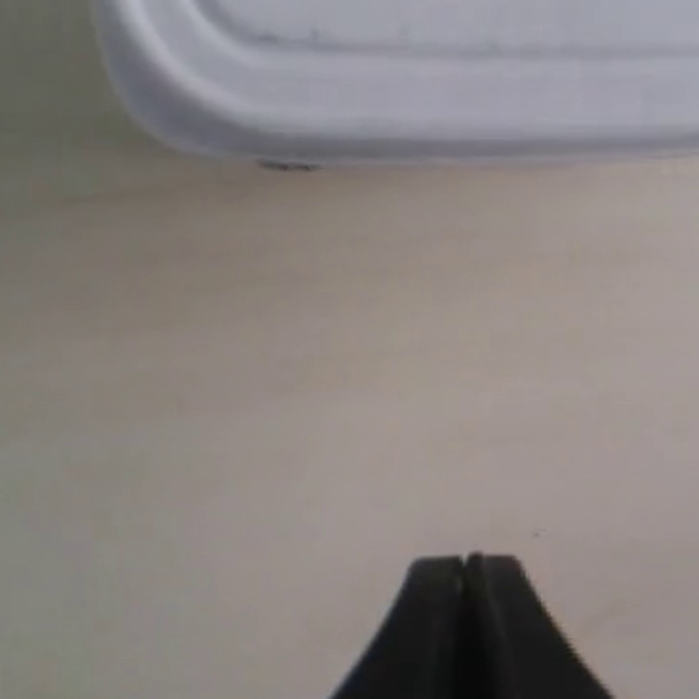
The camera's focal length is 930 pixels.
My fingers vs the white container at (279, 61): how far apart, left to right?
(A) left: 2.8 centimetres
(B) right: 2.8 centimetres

A

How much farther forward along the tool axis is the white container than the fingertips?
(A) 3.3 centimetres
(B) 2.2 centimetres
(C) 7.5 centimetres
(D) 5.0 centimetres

D

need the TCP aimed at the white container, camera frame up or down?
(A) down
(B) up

B

